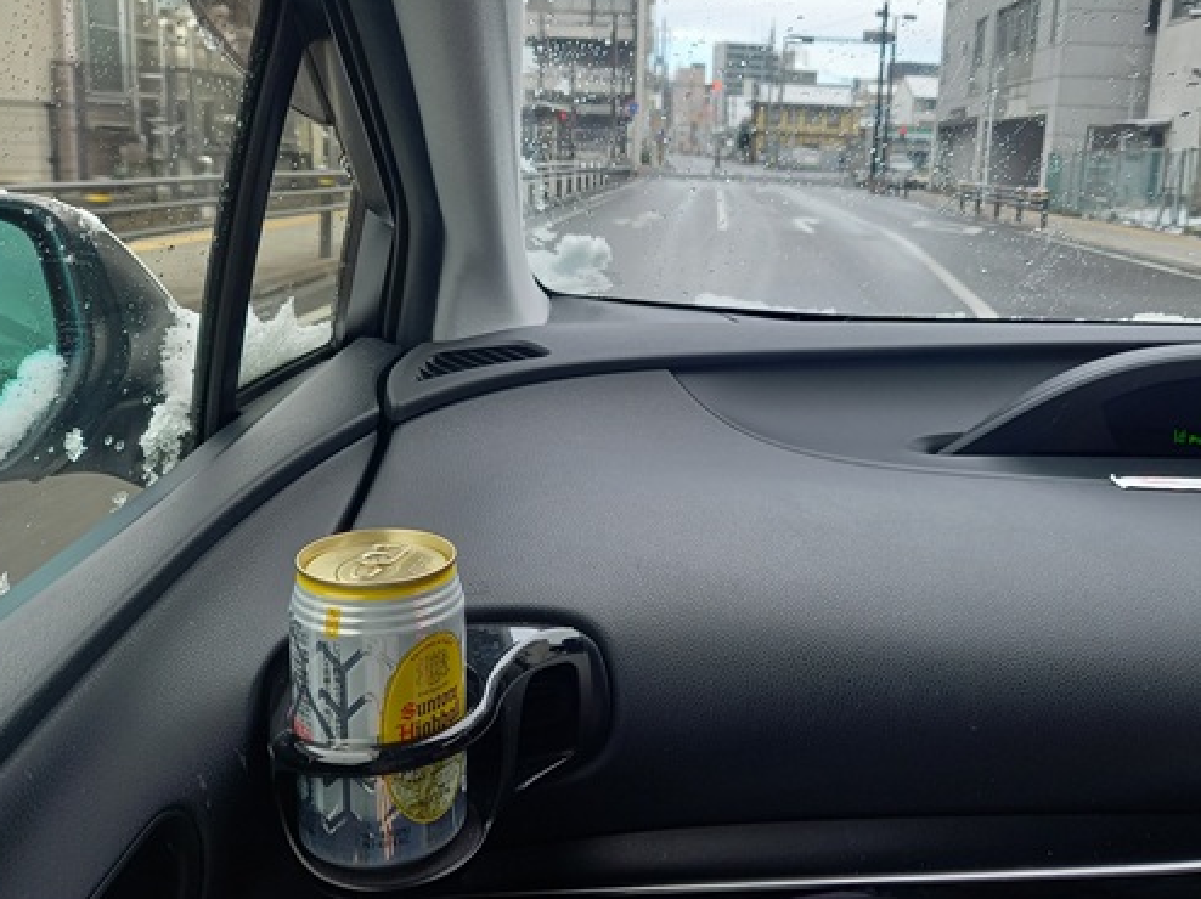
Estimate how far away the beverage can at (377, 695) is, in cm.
44.9
